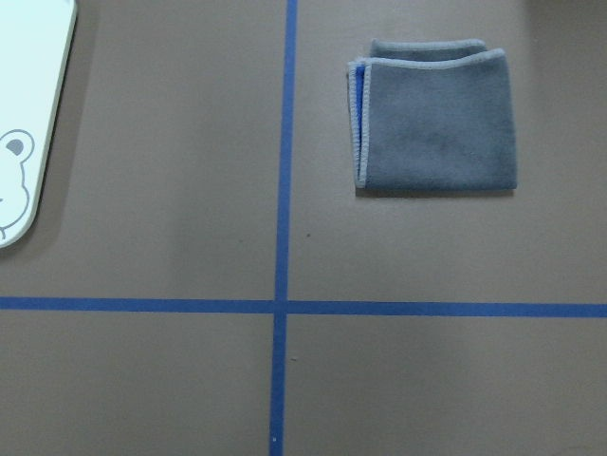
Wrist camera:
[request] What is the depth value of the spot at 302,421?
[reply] 32.0 cm
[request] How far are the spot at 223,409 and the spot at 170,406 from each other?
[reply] 4.0 cm
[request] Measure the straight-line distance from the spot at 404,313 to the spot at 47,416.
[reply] 28.1 cm
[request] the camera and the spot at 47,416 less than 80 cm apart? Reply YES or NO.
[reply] YES
